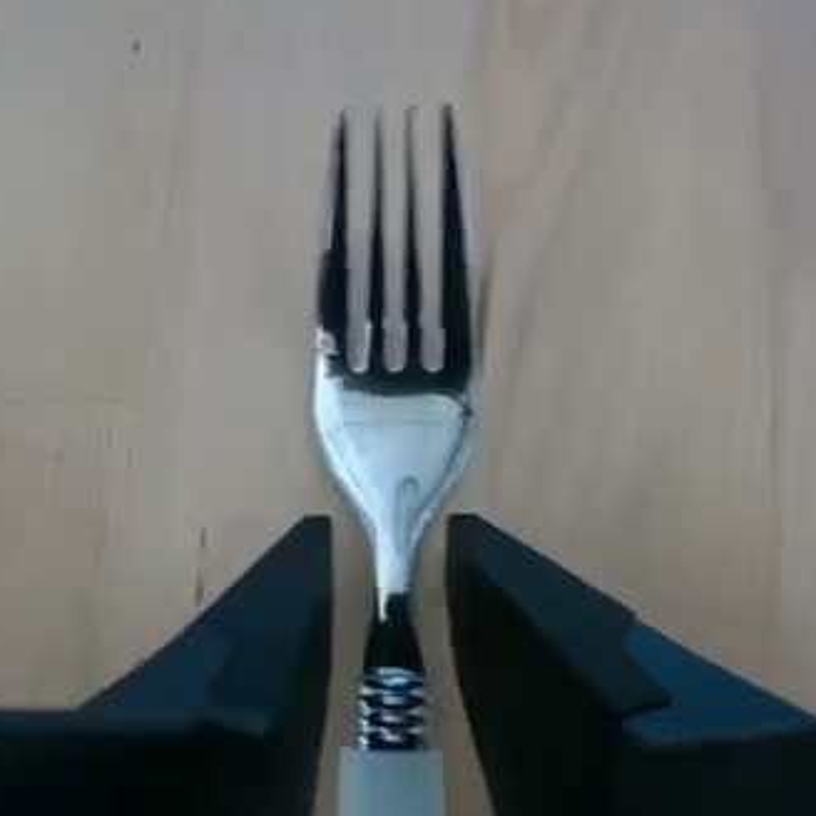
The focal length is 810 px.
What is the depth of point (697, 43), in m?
0.130
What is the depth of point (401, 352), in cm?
11.8
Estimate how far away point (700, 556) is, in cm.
11.2
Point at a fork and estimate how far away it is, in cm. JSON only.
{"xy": [394, 401], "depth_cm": 11.5}
